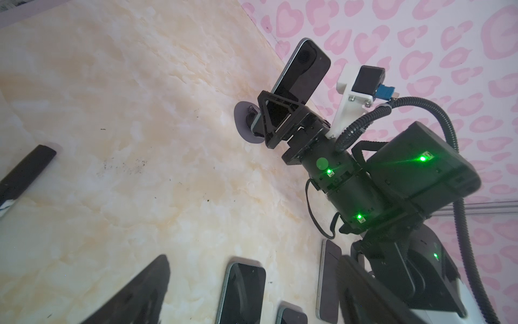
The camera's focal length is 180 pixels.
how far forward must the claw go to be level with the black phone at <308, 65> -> 9 inches
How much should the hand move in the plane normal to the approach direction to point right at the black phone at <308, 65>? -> 3 inches to the right and 3 inches up
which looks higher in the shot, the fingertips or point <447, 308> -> the fingertips
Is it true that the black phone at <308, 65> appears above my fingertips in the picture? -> yes
